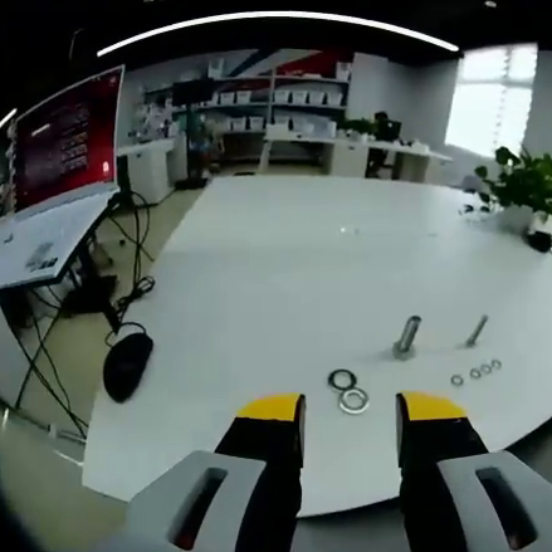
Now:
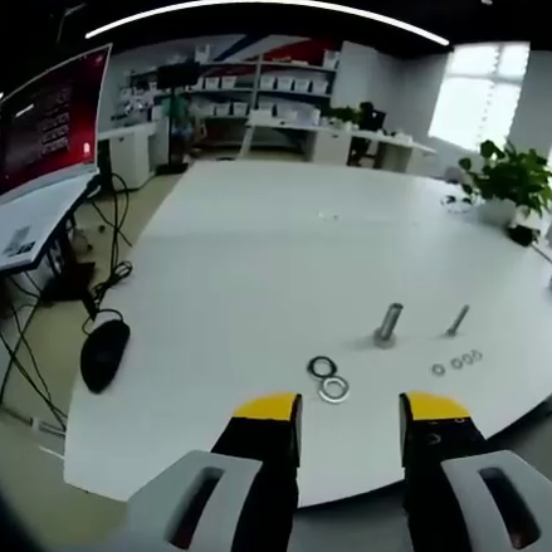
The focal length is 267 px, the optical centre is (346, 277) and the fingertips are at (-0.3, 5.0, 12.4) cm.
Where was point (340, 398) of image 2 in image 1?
[360, 409]
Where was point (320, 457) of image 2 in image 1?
[335, 466]
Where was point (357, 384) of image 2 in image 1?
[376, 395]
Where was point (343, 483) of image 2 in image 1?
[357, 491]
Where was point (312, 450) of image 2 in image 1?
[329, 460]
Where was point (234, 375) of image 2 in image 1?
[254, 386]
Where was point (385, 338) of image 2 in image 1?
[404, 351]
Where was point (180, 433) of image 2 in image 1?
[197, 439]
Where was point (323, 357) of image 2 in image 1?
[343, 370]
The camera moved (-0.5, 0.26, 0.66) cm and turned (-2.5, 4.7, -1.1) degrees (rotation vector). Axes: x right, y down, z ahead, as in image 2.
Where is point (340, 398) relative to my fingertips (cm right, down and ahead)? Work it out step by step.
Same point in image 1: (360, 409)
Lens distortion: too large to triangulate
Depth by eye ≈ 28.6 cm
Right of the camera ≈ -0.6 cm
Down from the camera ≈ 14.0 cm
Offset = (right, down, depth) − fingertips = (-0.6, 14.0, 28.6) − (-0.3, 5.0, 12.4) = (-0.3, 9.0, 16.2) cm
If I closed now, would that point be between the fingertips? no
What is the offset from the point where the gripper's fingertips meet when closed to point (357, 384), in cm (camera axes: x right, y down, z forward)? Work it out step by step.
Same point in image 1: (376, 395)
Lens distortion: small
With the camera's turn undone = (376, 395) rotated by (2.5, -4.7, 1.1) degrees = (352, 381)
Disparity in x = 352 − 357 = -5 px, too small to triangulate
Depth by eye ≈ 30.6 cm
Right of the camera ≈ 1.4 cm
Down from the camera ≈ 13.0 cm
Offset = (right, down, depth) − fingertips = (1.4, 13.0, 30.6) − (-0.3, 5.0, 12.4) = (1.7, 8.0, 18.2) cm
If I closed now, would that point be between the fingertips? no
